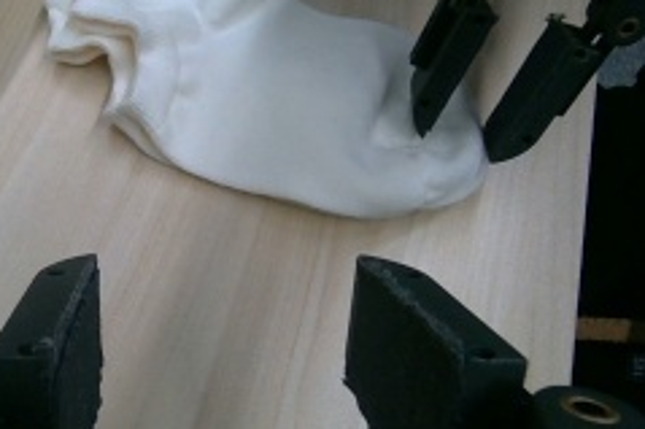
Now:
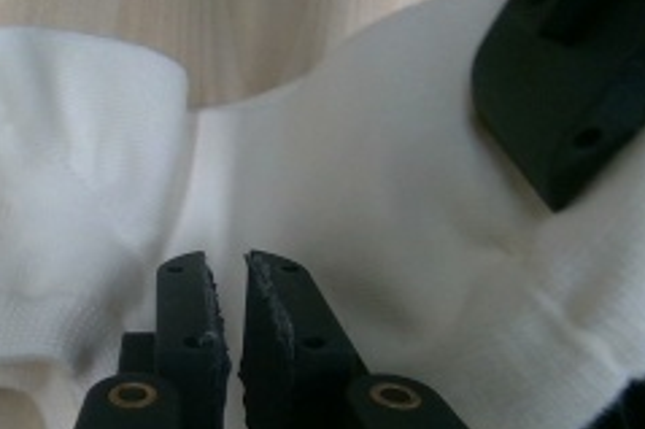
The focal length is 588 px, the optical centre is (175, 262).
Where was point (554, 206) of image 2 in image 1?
moved
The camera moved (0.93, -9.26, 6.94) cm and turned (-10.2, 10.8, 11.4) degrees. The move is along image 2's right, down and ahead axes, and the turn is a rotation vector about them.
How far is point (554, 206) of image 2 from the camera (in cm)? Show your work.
Same point in image 1: it moved, so can't triangulate
Estimated depth ≈ 7.2 cm
